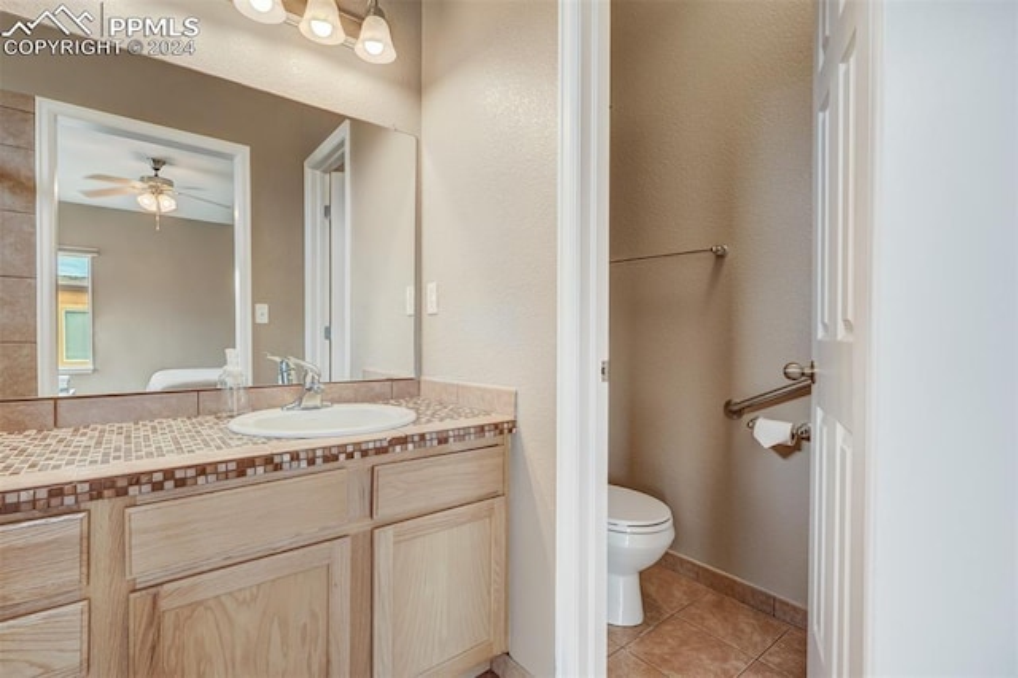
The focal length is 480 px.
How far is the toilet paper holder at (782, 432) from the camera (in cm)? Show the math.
Opposite edges: (746, 426), (811, 435)
Actual span: about 20.9 cm
Apparent span = sqrt((811 - 746)^2 + (435 - 426)^2) = 66 px
Distance from the camera = focal length * actual span / apparent span = 480 * 20.9 / 66 = 152.0 cm
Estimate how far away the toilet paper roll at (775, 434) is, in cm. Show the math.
Opposite edges: (751, 427), (793, 427)
Actual span: about 13.9 cm
Apparent span = 793 - 751 = 42 px
Distance from the camera = focal length * actual span / apparent span = 480 * 13.9 / 42 = 158.9 cm
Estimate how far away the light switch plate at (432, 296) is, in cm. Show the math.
Opposite edges: (431, 281), (432, 315)
Actual span: about 12.1 cm
Apparent span = sqrt((432 - 431)^2 + (315 - 281)^2) = 34 px
Distance from the camera = focal length * actual span / apparent span = 480 * 12.1 / 34 = 170.8 cm
